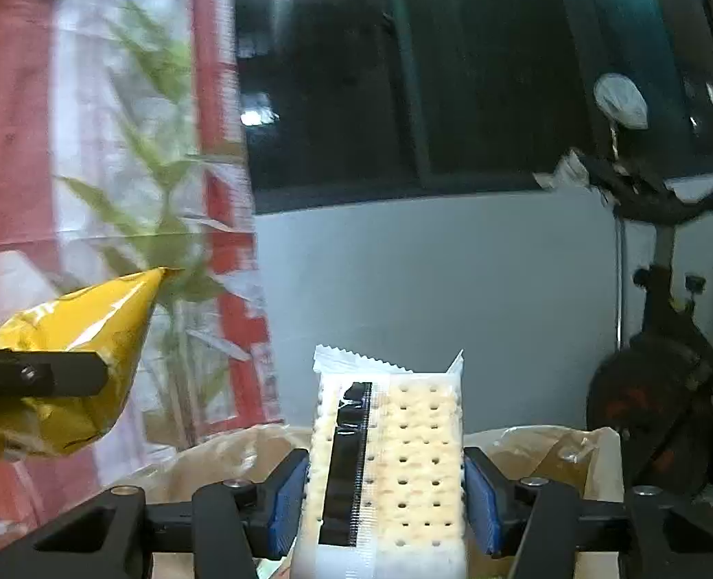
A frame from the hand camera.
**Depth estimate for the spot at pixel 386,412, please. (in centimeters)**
13.1 centimeters

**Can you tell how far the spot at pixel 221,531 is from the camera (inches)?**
2.9 inches

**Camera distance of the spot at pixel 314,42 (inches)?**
55.8 inches

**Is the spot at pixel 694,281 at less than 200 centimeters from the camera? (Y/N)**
Y

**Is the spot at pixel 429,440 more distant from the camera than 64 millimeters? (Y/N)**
Y

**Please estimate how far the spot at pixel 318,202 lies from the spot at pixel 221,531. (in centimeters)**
124.8 centimeters

